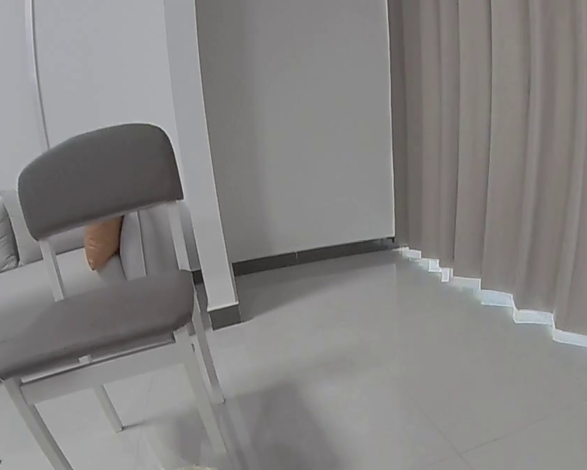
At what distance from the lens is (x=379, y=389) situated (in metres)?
0.983

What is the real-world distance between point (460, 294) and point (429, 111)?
98.8 cm

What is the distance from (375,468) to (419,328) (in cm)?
74.4

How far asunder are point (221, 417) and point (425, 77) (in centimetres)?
189.8

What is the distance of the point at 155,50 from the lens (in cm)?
199.4

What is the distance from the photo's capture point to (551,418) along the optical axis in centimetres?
72.1

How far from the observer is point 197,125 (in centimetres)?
146.2

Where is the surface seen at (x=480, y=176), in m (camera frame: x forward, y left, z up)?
(1.587, -0.836, 0.308)

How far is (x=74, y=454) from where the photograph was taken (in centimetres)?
87.8

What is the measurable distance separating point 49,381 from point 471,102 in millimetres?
1789

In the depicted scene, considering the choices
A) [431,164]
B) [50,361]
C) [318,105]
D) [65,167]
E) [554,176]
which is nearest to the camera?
[50,361]

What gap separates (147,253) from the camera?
1.428 metres

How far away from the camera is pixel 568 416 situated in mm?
713

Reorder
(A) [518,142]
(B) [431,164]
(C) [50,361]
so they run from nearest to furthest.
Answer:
(C) [50,361] → (A) [518,142] → (B) [431,164]

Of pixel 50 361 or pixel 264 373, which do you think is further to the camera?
pixel 264 373

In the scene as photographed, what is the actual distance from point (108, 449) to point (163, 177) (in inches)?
29.72

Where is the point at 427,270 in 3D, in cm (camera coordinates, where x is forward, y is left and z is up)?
(203.1, -76.6, -18.1)

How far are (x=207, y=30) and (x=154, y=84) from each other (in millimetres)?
416

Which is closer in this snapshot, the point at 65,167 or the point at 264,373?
the point at 65,167

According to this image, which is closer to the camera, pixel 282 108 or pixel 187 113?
pixel 187 113

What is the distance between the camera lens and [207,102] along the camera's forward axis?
6.956ft

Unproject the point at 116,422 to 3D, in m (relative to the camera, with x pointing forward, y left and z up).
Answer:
(0.961, 0.557, -0.519)

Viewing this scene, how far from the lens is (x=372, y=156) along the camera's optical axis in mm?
2375
